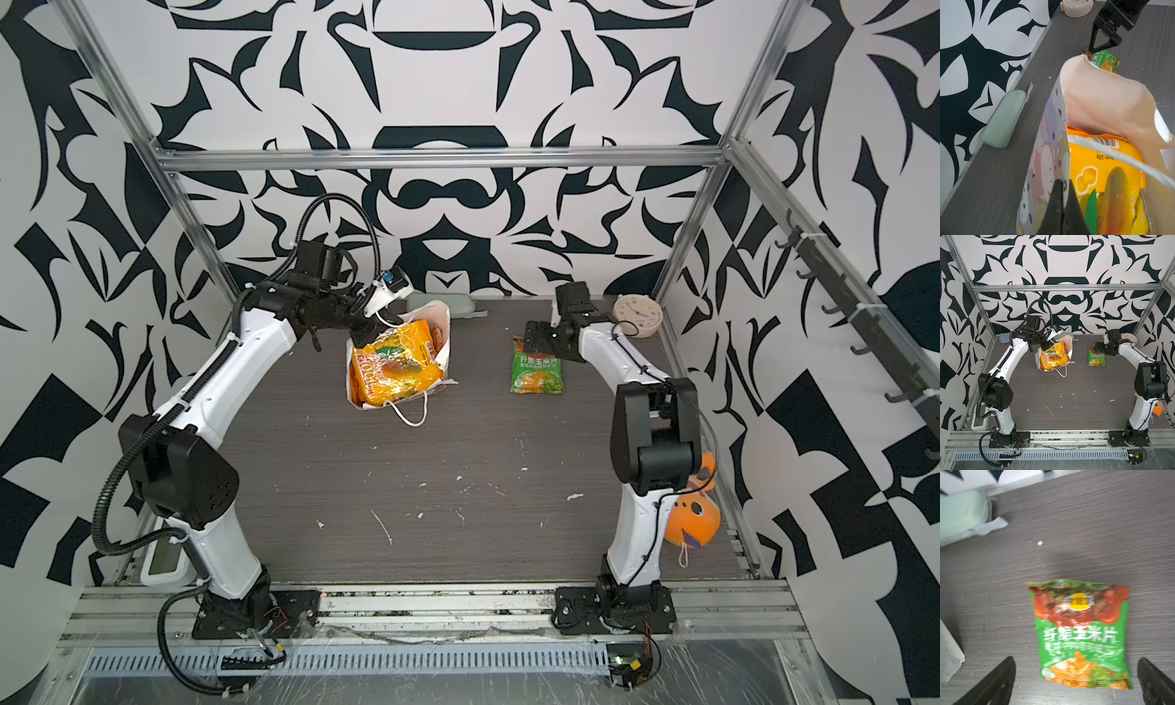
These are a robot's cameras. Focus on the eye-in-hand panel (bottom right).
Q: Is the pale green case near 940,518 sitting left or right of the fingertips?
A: I'd say left.
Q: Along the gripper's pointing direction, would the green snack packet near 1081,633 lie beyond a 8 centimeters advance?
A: No
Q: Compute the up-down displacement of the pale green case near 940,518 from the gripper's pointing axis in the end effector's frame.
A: The pale green case near 940,518 is 8.7 centimeters up.
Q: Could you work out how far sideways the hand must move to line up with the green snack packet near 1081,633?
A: 0.8 centimeters right or so.
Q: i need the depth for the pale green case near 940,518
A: 22.6 centimeters.
